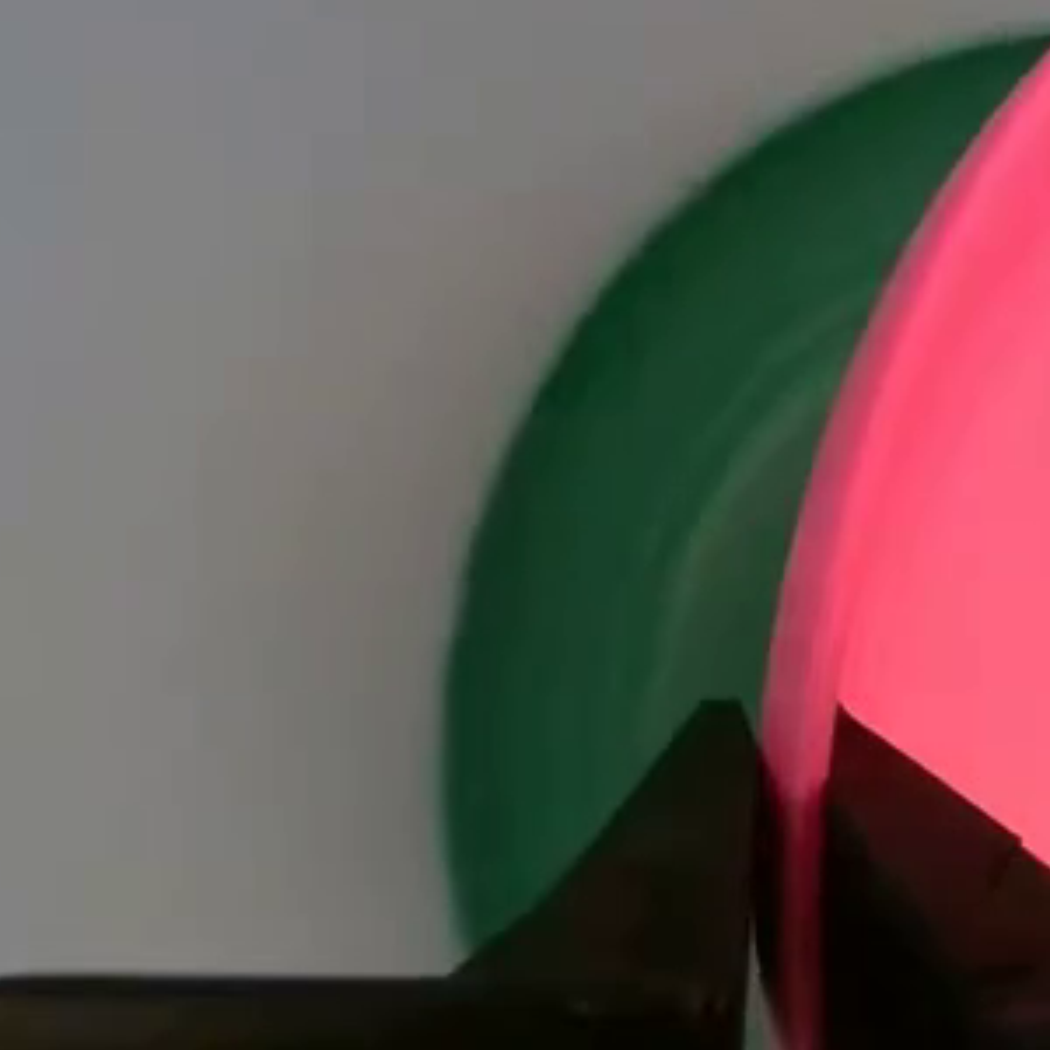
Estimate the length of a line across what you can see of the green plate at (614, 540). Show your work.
True span ~ 18.0 cm
Edge pixels: (469, 942), (848, 91)
Span in pixels = sqrt((848 - 469)**2 + (942 - 91)**2) = 932 px
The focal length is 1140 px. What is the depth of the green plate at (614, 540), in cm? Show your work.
Distance = focal length * true span / span in pixels = 1140 * 18.0 / 932 = 22.0 cm
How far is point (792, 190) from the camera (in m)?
0.222
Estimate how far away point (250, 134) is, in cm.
21.0
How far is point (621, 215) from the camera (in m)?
0.219
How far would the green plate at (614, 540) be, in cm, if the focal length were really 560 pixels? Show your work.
Distance = focal length * true span / span in pixels = 560 * 18.0 / 932 = 10.8 cm
